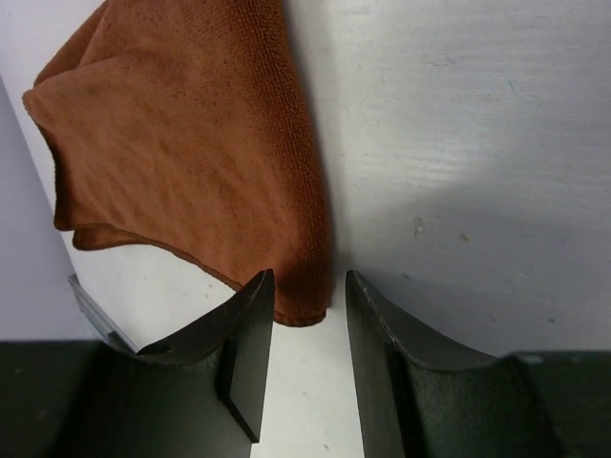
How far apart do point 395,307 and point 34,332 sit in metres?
0.76

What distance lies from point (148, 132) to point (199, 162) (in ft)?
0.15

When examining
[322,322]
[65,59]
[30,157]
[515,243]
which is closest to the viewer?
[515,243]

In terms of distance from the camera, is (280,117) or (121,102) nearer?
(280,117)

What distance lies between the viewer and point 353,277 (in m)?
0.13

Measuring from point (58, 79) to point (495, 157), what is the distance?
281 mm

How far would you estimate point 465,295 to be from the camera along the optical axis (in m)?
0.12

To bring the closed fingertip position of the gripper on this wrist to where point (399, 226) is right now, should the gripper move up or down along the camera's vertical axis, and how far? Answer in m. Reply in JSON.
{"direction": "up", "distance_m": 0.021}

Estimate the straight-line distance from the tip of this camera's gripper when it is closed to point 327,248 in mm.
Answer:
15

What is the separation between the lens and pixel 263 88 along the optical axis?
0.13m

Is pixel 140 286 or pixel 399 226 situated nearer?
pixel 399 226

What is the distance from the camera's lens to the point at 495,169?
0.10 meters

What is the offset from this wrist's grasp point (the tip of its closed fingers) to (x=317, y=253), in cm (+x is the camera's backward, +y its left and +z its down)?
(-0.1, -0.3, -1.1)

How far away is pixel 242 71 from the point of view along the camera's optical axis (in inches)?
5.26

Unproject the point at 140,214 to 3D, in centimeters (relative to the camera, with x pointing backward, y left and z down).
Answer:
(-27.2, 12.5, -1.5)

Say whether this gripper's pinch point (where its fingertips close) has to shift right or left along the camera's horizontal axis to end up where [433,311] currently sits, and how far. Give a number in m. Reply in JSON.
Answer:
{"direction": "right", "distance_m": 0.043}

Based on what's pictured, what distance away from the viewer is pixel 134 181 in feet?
0.83

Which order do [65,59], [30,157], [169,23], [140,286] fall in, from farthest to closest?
[30,157] → [140,286] → [65,59] → [169,23]

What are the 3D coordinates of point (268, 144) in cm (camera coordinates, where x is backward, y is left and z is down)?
(-14.1, 1.7, -3.4)

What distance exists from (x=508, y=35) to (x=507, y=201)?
0.04 meters

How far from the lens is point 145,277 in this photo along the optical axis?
0.35 meters

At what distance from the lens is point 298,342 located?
200 mm

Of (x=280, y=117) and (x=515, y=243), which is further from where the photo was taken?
(x=280, y=117)

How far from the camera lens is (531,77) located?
0.09 metres

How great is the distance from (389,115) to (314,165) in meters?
0.04

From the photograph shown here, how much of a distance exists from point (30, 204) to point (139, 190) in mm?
476

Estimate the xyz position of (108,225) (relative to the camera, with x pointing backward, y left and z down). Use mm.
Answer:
(-334, 184, -8)
